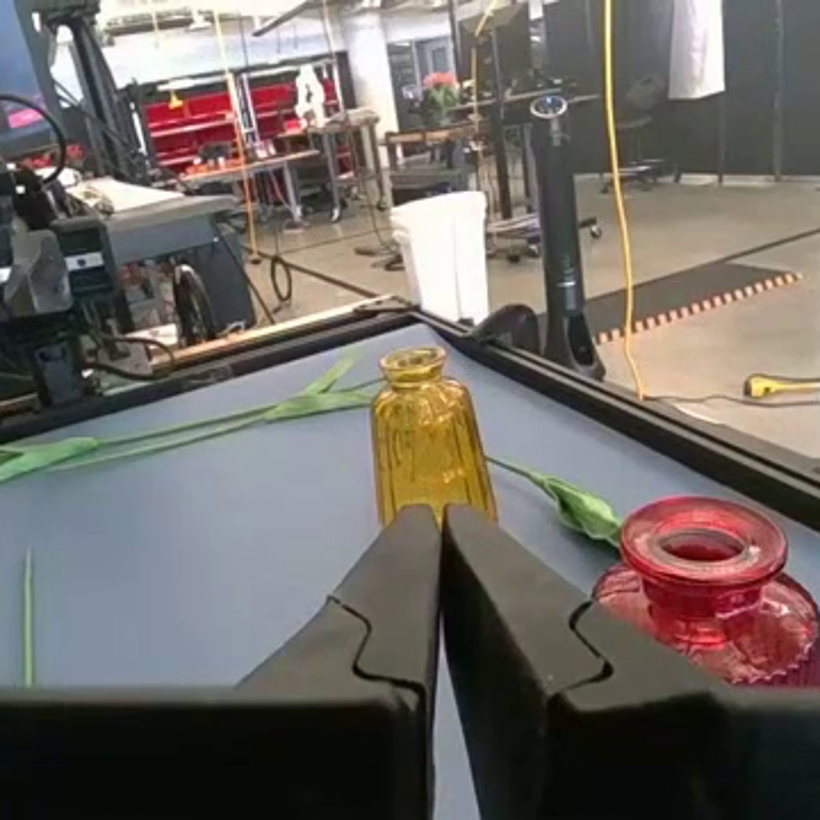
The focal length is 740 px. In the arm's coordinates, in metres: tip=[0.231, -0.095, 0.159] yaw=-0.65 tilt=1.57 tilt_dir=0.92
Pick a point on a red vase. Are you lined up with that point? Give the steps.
Red vase: at (707, 597)
Spot straight below the gripper: below the image
Gap right in the image ≈ 0.058 m
Gap up in the image ≈ 0.047 m
Image right, in the arm's axes = (cos(yaw), sin(yaw)) = (cos(-0.65), sin(-0.65)) = (0.796, -0.605)
Image up, in the arm's axes = (-sin(yaw), cos(yaw)) = (0.605, 0.796)
Move = gap right · image right + gap up · image up = 0.058 · (0.796, -0.605) + 0.047 · (0.605, 0.796) = (0.075, 0.002) m
Goal = tip + move = (0.231, -0.095) + (0.075, 0.002) = (0.306, -0.093) m
Length of the move = √(0.075² + 0.002²) = 0.075 m
Lined up (within 0.02 m)? 0.075 ≥ 0.02, so no
